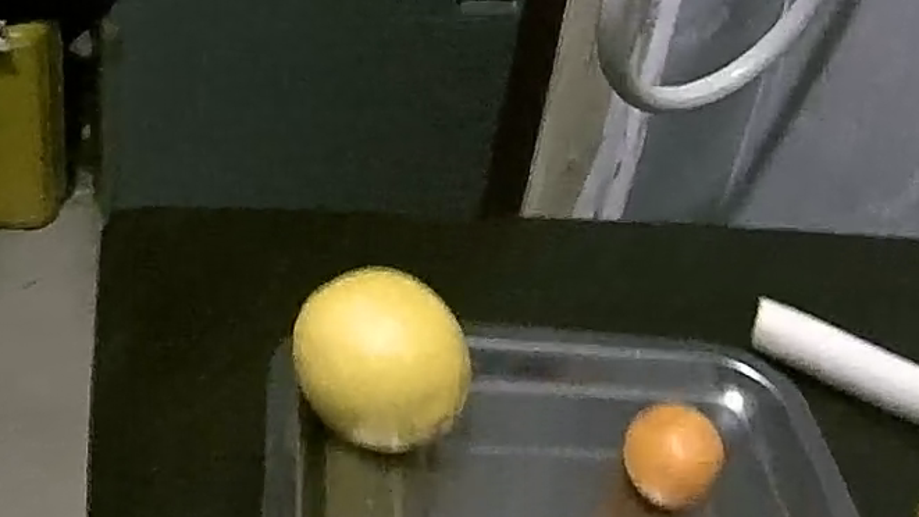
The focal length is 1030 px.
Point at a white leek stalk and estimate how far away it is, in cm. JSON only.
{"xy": [911, 389], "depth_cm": 39.0}
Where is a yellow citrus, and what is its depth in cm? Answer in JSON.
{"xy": [383, 362], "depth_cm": 32.3}
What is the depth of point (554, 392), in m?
0.387
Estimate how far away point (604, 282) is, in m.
0.451
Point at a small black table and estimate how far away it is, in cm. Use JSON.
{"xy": [188, 466], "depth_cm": 33.6}
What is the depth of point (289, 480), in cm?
31.5
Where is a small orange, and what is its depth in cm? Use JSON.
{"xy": [674, 455], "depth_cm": 32.9}
